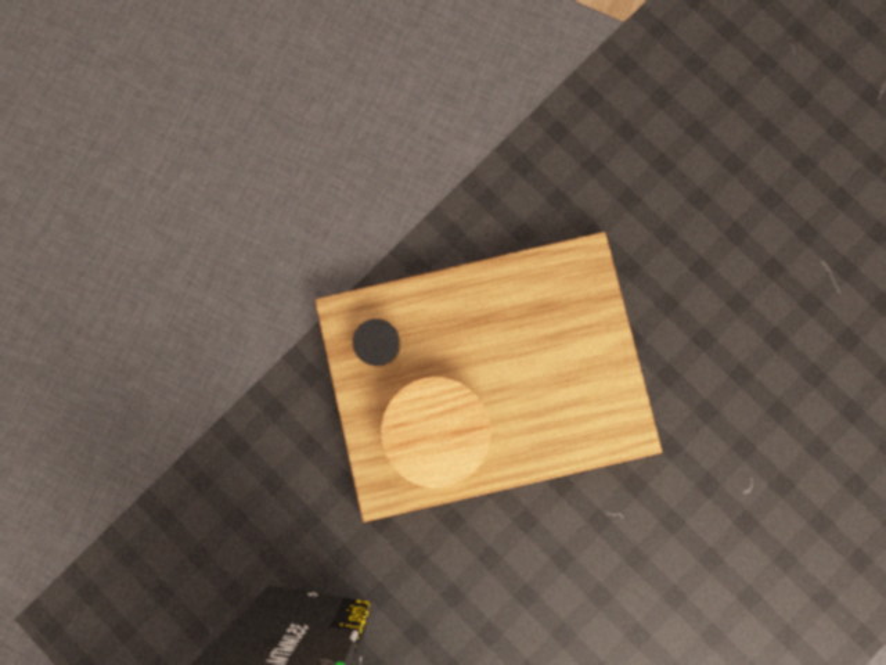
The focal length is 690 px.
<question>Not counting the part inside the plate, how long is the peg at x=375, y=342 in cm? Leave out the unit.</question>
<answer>0.8</answer>
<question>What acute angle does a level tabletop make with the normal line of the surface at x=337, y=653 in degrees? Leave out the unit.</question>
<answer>0</answer>
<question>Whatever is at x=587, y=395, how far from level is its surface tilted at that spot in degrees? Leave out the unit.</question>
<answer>0</answer>
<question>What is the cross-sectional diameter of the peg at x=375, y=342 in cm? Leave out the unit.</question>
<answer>2.0</answer>
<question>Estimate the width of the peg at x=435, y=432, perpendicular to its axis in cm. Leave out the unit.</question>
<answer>4.4</answer>
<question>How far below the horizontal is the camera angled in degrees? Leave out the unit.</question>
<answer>85</answer>
